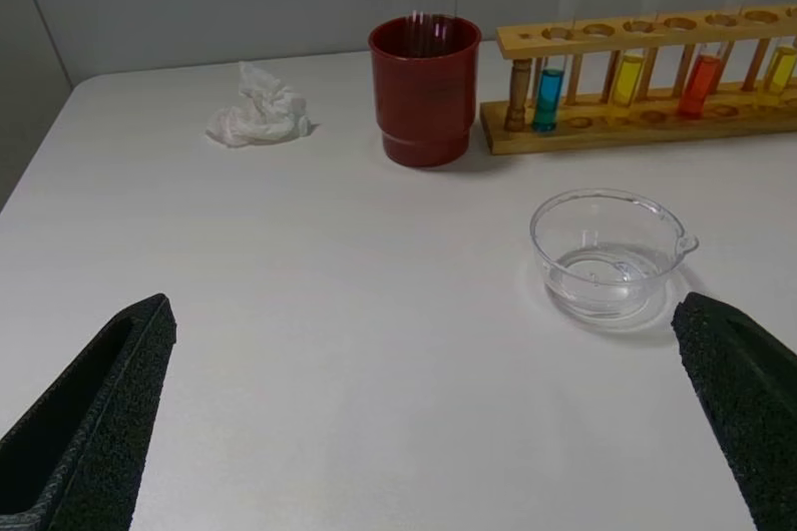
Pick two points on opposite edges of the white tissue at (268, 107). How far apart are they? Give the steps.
True span ≈ 5.9 cm
Endpoints: (250, 143), (282, 83)
Span in pixels = √((282 - 250)² + (143 - 83)²) = 68 px
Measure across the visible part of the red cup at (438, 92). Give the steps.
True span ≈ 7.3 cm
Endpoints: (374, 92), (474, 92)
Span in pixels = 474 - 374 = 100 px
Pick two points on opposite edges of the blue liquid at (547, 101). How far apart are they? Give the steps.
True span ≈ 4.6 cm
Endpoints: (543, 131), (552, 68)
Span in pixels = √((552 - 543)² + (131 - 68)²) = 64 px
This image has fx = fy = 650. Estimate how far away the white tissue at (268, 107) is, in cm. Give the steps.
Depth = focal length × true span / span in pixels = 650 × 5.9 / 68 = 56.4 cm
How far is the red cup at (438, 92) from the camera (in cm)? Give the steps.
Depth = focal length × true span / span in pixels = 650 × 7.3 / 100 = 47.5 cm
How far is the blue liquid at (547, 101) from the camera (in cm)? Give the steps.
Depth = focal length × true span / span in pixels = 650 × 4.6 / 64 = 46.7 cm
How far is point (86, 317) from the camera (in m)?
0.415
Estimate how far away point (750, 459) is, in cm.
9.9
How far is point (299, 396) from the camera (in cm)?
35.6
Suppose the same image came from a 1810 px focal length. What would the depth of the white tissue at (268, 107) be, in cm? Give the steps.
Depth = focal length × true span / span in pixels = 1810 × 5.9 / 68 = 157.0 cm
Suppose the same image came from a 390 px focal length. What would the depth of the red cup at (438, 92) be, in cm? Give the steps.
Depth = focal length × true span / span in pixels = 390 × 7.3 / 100 = 28.5 cm
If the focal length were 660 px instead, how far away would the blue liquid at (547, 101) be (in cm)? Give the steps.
Depth = focal length × true span / span in pixels = 660 × 4.6 / 64 = 47.4 cm
